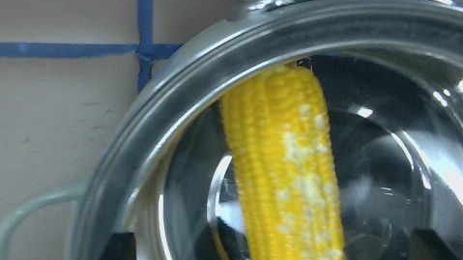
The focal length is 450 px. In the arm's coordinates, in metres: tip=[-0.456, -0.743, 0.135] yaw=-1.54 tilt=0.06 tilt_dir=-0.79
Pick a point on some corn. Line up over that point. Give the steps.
Corn: pixel (275, 120)
Where the gripper would land: (257, 193)
Gap right in the picture ≈ 0.009 m
Gap up in the picture ≈ 0.036 m
Picture right, in the arm's axes = (cos(yaw), sin(yaw)) = (cos(-1.54), sin(-1.54)) = (0.031, -1.000)
Picture up, in the arm's axes = (-sin(yaw), cos(yaw)) = (1.000, 0.031)
Move = gap right * picture right + gap up * picture up = 0.009 * (0.031, -1.000) + 0.036 * (1.000, 0.031) = (0.036, -0.008) m
Goal = tip + move = (-0.456, -0.743) + (0.036, -0.008) = (-0.420, -0.751) m
Distance to move = sqrt(0.036^2 + (-0.008)^2) = 0.037 m
Lined up to begin with (within 0.02 m)? 0.037 >= 0.02, so no
